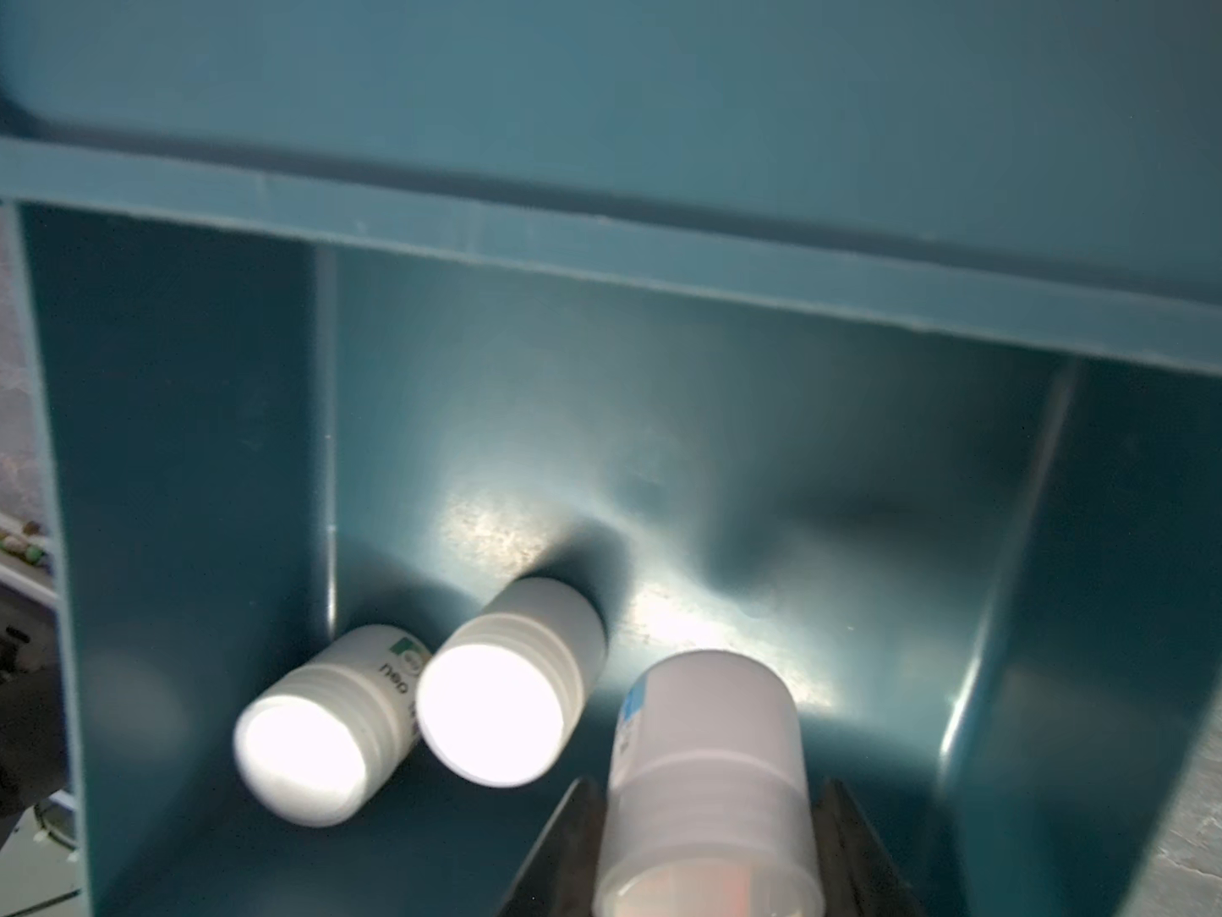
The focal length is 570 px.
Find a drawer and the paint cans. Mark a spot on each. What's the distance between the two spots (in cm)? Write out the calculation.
Drawer: at (763, 526), depth ≈ 14.3 cm
Paint cans: at (501, 702), depth ≈ 12.6 cm
Difference across the image ≈ 7.0 cm
Depth difference = 14.3 − 12.6 = 1.7 cm
Straight-line distance = √(difference across the image² + depth difference²) = √(7.0² + 1.7²) = 7.2 cm
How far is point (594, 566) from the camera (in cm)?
14.9
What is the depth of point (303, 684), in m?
0.133
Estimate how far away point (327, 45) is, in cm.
6.3
